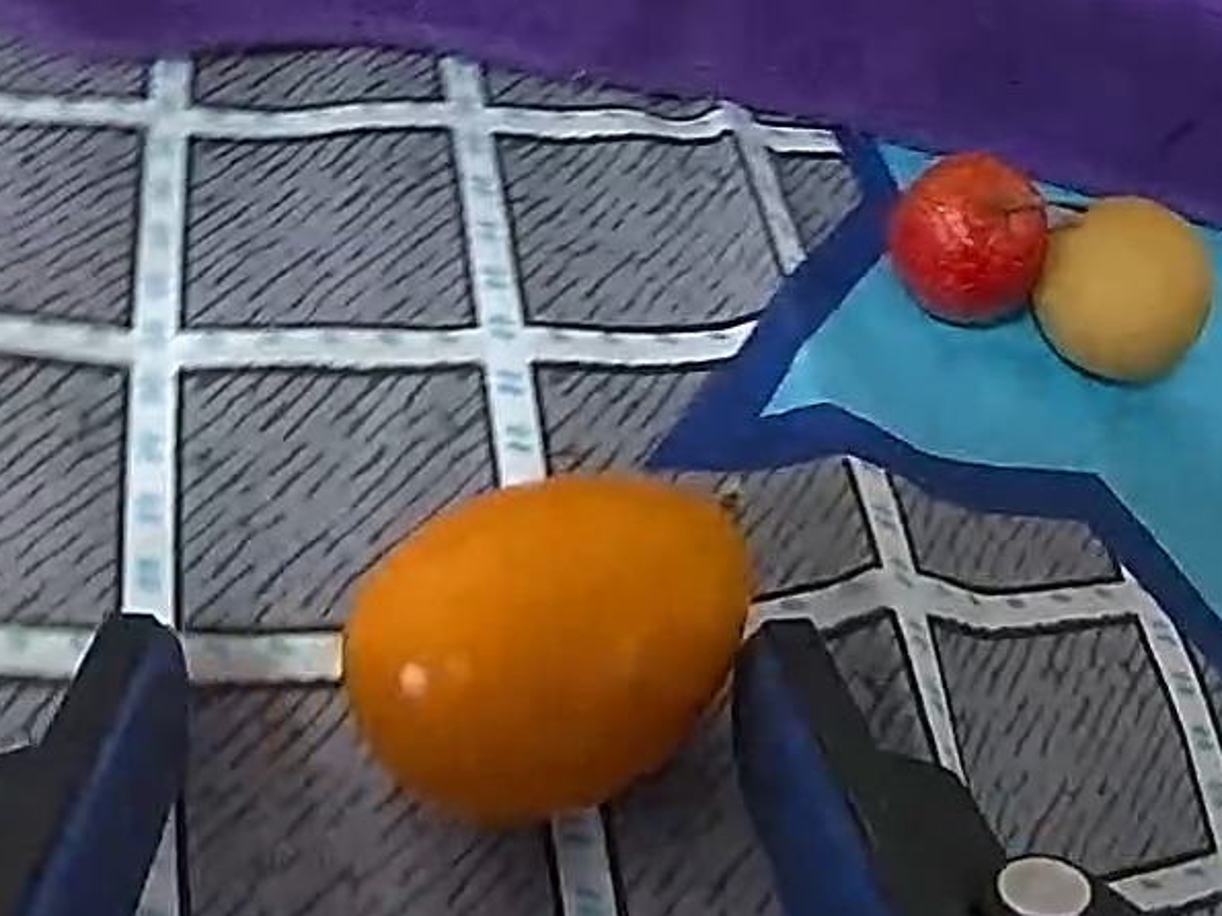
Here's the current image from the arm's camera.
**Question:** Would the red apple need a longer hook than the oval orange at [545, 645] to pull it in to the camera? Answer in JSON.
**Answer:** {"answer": "yes"}

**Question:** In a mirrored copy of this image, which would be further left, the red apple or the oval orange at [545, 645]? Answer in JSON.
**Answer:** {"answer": "the red apple"}

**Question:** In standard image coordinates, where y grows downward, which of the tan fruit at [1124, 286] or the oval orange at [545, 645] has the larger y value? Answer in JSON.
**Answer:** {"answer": "the oval orange"}

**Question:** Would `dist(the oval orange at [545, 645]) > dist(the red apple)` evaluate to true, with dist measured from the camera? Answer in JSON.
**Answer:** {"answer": "no"}

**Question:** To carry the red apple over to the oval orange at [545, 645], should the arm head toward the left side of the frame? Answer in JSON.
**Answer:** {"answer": "yes"}

